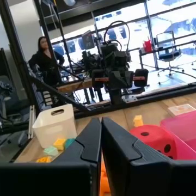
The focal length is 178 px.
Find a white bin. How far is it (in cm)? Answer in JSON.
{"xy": [54, 125], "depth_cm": 56.6}
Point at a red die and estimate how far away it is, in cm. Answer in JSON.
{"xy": [153, 138], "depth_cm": 33.4}
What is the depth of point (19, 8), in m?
3.93
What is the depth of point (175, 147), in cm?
34.3
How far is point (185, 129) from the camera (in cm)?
43.5
